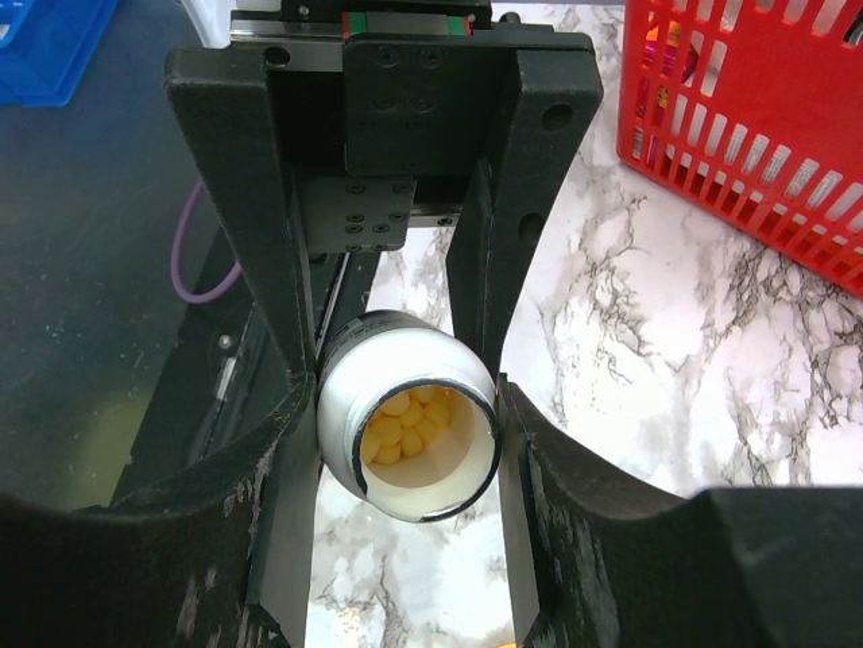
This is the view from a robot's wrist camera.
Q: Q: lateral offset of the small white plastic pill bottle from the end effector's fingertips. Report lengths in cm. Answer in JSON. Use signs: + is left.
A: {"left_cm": 0.6}
